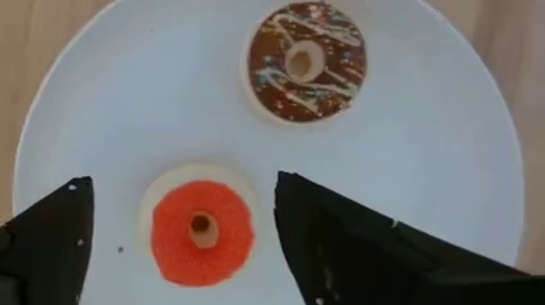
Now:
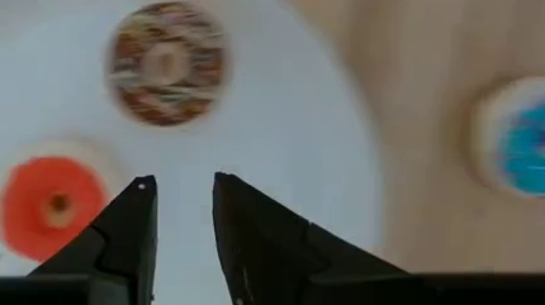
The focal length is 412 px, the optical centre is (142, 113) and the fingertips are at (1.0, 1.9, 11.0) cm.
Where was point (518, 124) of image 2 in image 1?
out of view
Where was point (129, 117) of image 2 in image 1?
[264, 115]
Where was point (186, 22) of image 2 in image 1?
[328, 21]
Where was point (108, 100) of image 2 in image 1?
[246, 100]
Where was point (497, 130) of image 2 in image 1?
out of view
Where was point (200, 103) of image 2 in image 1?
[343, 98]
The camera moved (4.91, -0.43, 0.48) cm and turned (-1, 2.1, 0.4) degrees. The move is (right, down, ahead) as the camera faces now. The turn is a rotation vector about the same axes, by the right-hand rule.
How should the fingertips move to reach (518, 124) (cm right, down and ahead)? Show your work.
In image 1: out of view, so can't triangulate
Depth ≈ 16.1 cm
Right of the camera ≈ 14.9 cm
Down from the camera ≈ 0.5 cm
Offset = (right, down, depth) − fingertips = (14.9, 0.5, 16.1) − (1.0, 1.9, 11.0) = (13.9, -1.4, 5.1) cm
Between the fingers? no
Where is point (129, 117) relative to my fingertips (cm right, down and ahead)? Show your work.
In image 1: (264, 115)
Lens distortion: small
With the camera's turn undone = (264, 115) rotated by (1, -2.1, -0.4) degrees = (248, 107)
Parallax in x = 248 − 129 = 119 px
Pixels from centre = 248 − 142 = 106 px
Depth = (focal length × move right − pixels from centre × move ahead) / parallax = (412 × 4.91 − 106 × 0.48) / 119 = (2022.92 − 50.88) / 119 = 1972.04 / 119 = 16.6 cm
Right of the camera = (x − centre x) × depth / focal length = (129 − 142) × 16.6 / 412 = -0.5 cm
Down from the camera = (y − centre y) × depth / focal length = (117 − 113) × 16.6 / 412 = 0.2 cm
Offset = (right, down, depth) − fingertips = (-0.5, 0.2, 16.6) − (1.0, 1.9, 11.0) = (-1.5, -1.7, 5.6) cm
Between the fingers? no
